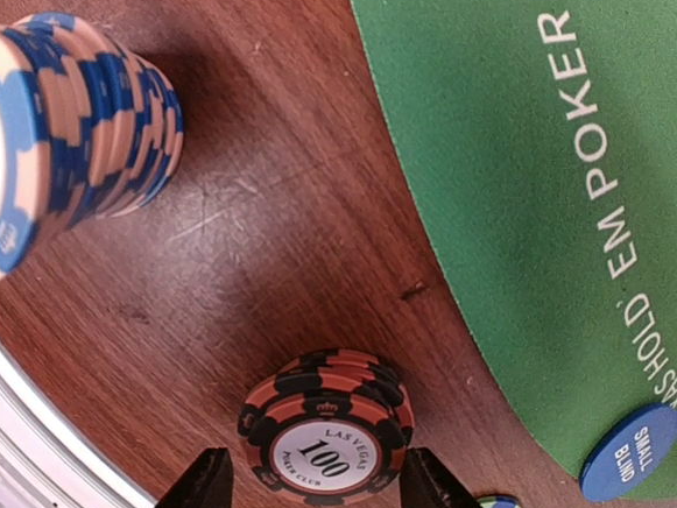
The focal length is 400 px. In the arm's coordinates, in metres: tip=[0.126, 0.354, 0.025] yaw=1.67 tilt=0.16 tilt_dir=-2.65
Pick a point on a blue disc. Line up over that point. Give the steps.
Blue disc: pixel (630, 454)
Spot straight below the gripper: (316, 471)
Offset right in the image ~ 0.117 m
Offset up in the image ~ -0.024 m, after correcting for the viewing angle (in raw pixels, the point is above the landing spot)
Image right, in the arm's axes = (cos(yaw), sin(yaw)) = (cos(1.67), sin(1.67)) = (-0.099, 0.995)
Image up, in the arm's axes = (-sin(yaw), cos(yaw)) = (-0.995, -0.099)
Move = offset right * image right + offset up * image up = 0.117 * (-0.099, 0.995) + (-0.024) * (-0.995, -0.099) = (0.012, 0.119) m
Goal = tip + move = (0.126, 0.354) + (0.012, 0.119) = (0.138, 0.473) m
Length of the move = sqrt(0.012**2 + 0.119**2) = 0.120 m
Lined up before the move (within 0.02 m)? 0.120 >= 0.02, so no
